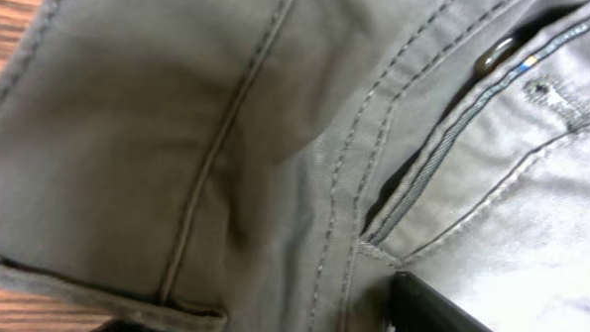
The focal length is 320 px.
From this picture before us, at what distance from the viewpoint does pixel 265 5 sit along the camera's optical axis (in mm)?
77

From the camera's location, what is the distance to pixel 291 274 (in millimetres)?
86

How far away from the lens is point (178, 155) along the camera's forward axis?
0.08m

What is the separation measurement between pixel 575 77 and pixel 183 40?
0.333 feet

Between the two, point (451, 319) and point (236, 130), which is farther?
point (236, 130)

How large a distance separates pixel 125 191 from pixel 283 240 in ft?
0.14

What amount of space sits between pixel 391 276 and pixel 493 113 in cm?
5.4

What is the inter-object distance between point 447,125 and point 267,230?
5.7 centimetres

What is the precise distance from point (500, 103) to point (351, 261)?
0.196ft

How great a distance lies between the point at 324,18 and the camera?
0.08 m

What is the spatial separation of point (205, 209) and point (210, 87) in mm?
31

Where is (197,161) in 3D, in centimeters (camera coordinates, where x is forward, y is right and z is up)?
(8.4, -2.5, 0.1)

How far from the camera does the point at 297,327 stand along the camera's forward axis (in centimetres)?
8.9

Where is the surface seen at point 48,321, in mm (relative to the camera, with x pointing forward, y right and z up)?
(91, -70, -44)

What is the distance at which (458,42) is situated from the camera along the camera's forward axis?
0.08 metres

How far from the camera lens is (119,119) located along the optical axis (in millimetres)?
80

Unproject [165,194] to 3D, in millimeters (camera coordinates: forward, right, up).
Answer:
(82, -33, -7)

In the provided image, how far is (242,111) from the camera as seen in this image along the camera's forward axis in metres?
0.08

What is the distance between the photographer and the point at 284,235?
0.09 metres

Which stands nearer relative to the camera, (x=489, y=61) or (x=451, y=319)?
(x=451, y=319)
